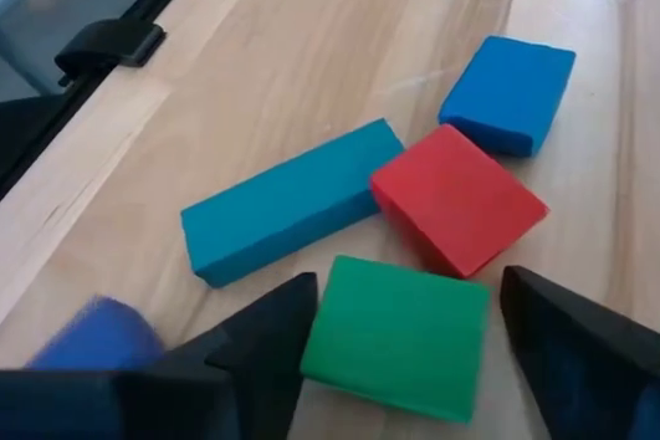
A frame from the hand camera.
Which direction, left or right, would the red block at pixel (459, 197) need to go to end up on the other side of the long teal bar as seen by the camera?
Answer: left
Would light from a torch held at the long teal bar have to travel left or right across the picture to reach the green block at pixel (398, 334)?
Answer: right
Say someone nudges the red block at pixel (459, 197) straight away from the middle of the picture. Would it slide left or right?
Answer: right
